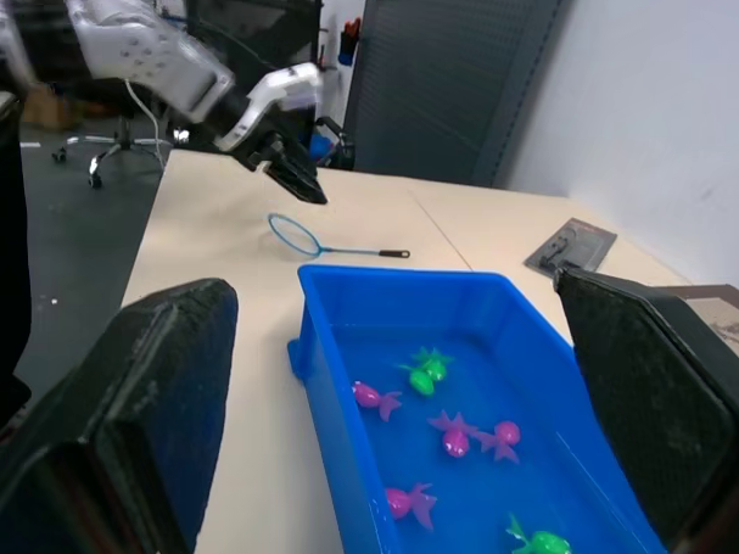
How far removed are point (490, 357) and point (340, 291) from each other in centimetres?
14.6

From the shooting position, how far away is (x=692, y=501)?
6.3 centimetres

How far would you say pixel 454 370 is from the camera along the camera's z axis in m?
0.394

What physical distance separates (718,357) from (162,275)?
449 mm

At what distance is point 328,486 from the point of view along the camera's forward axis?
0.282 meters

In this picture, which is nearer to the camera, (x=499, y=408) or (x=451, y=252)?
(x=499, y=408)

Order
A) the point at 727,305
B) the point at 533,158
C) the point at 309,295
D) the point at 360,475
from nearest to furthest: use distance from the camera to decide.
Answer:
1. the point at 360,475
2. the point at 309,295
3. the point at 727,305
4. the point at 533,158

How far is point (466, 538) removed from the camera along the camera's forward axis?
266 millimetres

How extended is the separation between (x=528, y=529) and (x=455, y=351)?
0.153 m

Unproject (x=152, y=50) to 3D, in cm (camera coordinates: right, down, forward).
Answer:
(-17.7, -18.5, 38.6)

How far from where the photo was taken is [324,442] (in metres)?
0.290

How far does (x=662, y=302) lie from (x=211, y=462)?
78 mm

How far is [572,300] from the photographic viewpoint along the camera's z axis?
3.77 inches

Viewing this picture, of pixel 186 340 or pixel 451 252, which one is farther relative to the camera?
pixel 451 252

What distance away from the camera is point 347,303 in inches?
14.10

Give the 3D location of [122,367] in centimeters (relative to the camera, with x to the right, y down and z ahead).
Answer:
(-3.2, 1.2, 6.2)

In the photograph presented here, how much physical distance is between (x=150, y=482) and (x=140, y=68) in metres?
0.417

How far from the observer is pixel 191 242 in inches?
19.48

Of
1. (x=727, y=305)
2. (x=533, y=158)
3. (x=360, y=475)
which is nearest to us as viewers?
(x=360, y=475)

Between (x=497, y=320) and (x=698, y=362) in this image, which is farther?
(x=497, y=320)

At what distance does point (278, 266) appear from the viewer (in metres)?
0.488

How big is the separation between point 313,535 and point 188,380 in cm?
22.7

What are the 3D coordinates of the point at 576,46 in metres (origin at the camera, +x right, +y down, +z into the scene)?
(0.409, -0.455, 0.925)
